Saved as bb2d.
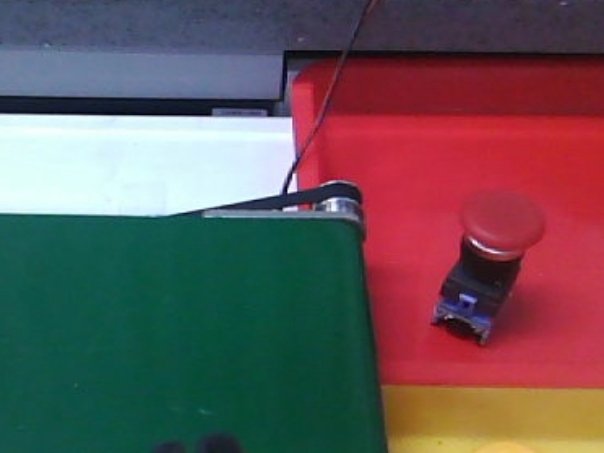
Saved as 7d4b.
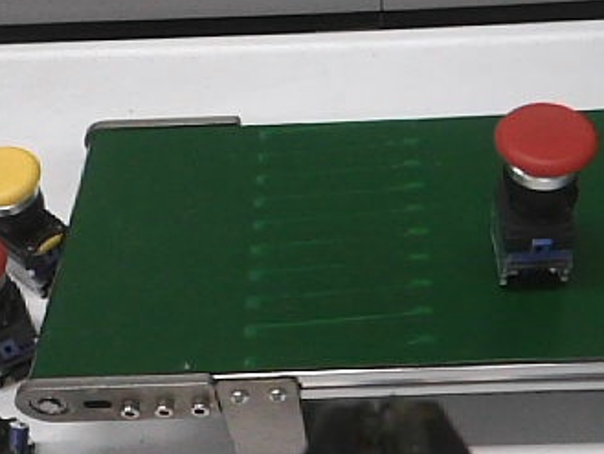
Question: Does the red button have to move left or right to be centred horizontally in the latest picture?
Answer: left

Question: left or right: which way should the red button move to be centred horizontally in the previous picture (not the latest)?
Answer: left

